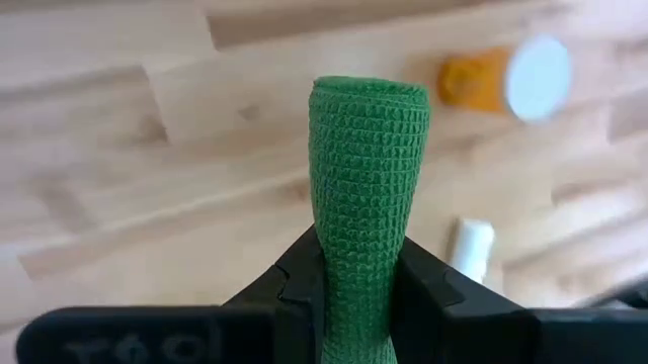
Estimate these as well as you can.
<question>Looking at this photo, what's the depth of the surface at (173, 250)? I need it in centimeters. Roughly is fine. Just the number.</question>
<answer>21</answer>
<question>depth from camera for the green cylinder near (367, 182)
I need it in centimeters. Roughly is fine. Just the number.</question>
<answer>8</answer>
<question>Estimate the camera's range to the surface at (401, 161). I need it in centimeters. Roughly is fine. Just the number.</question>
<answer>8</answer>
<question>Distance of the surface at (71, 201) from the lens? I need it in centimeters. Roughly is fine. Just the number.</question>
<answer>19</answer>
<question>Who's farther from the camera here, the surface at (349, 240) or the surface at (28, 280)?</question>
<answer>surface at (28, 280)</answer>
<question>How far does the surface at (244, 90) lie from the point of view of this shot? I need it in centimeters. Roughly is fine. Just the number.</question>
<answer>20</answer>
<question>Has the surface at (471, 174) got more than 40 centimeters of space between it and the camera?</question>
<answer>No.</answer>
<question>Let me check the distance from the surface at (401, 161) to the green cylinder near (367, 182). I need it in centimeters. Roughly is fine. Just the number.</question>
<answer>1</answer>
